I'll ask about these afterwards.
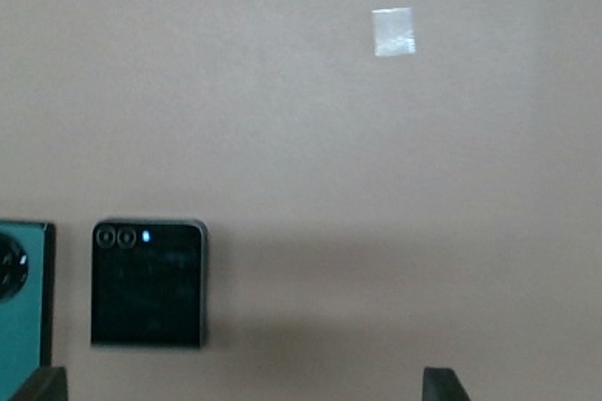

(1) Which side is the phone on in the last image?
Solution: left
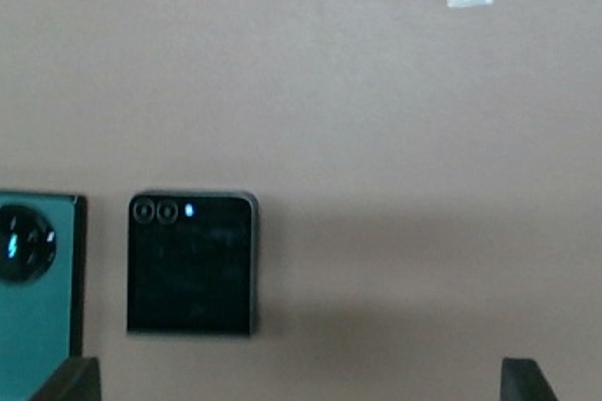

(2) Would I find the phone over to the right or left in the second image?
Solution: left
